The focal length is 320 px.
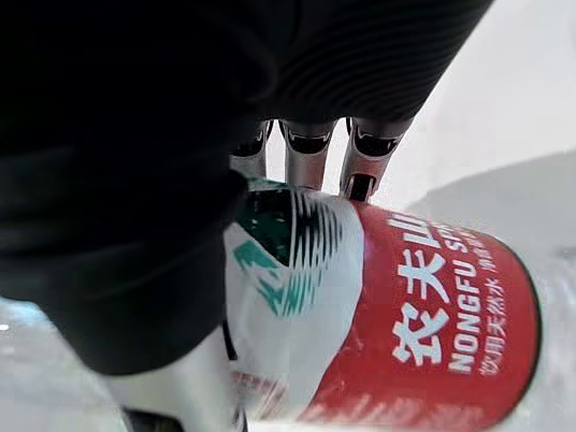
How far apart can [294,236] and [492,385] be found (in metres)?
0.083

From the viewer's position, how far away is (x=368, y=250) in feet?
0.327

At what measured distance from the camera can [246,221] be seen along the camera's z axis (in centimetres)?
9.1

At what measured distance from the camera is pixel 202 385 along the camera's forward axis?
0.071 meters

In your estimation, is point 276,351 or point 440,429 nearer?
point 276,351

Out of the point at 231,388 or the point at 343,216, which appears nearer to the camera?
the point at 231,388

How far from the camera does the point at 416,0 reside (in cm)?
5.2

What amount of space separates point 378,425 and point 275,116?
0.332 feet

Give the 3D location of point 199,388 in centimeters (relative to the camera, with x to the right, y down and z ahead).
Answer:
(-2.0, 3.9, 7.1)

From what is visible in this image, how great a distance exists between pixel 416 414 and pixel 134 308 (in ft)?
0.303

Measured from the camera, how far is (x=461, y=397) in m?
0.102

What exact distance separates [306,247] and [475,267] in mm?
59

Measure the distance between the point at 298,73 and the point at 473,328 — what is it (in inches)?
3.66

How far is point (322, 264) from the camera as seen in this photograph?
0.308ft

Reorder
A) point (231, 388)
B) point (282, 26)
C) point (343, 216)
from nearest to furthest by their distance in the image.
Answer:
point (282, 26) < point (231, 388) < point (343, 216)

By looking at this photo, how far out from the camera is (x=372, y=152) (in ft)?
0.386

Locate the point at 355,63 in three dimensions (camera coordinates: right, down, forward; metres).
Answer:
(0.012, -0.028, 0.062)

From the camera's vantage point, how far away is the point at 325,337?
0.299 feet

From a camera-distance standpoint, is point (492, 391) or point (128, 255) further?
point (492, 391)

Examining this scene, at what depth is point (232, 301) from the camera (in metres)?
0.081

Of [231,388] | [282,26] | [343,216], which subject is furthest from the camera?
[343,216]

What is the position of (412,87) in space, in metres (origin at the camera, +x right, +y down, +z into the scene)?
(0.026, -0.027, 0.072)

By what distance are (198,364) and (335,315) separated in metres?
0.041
